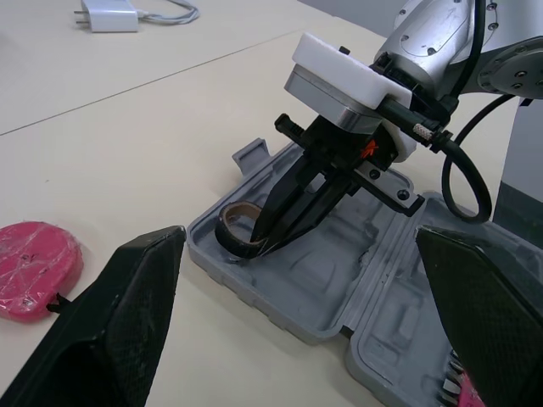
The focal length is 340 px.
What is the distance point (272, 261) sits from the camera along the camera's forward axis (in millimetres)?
241

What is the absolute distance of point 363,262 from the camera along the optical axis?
0.250m

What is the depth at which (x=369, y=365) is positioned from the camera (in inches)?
7.87

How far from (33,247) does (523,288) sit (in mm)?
238

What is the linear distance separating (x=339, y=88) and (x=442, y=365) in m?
0.188

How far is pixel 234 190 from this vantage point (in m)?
0.262

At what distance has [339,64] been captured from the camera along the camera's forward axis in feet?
0.432

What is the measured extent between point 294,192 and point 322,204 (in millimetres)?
19

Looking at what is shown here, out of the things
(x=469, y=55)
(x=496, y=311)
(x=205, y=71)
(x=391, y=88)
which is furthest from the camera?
(x=205, y=71)

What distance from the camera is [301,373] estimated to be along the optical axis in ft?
0.659

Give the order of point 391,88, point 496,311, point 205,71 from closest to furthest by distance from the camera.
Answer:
1. point 496,311
2. point 391,88
3. point 205,71

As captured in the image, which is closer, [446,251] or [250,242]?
[446,251]

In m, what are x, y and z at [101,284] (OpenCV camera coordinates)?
(-0.033, 0.015, 0.064)

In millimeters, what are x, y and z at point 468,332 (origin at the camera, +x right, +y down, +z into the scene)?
(44, 29, 76)

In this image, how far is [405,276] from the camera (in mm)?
250

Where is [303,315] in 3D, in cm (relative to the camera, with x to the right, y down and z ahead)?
(1.9, 7.2, 21.8)

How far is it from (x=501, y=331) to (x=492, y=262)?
14 millimetres

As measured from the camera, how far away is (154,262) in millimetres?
76

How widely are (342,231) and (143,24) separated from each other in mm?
452

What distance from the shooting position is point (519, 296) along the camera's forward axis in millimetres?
61

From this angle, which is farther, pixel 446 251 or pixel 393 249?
pixel 393 249

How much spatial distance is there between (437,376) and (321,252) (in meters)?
0.108
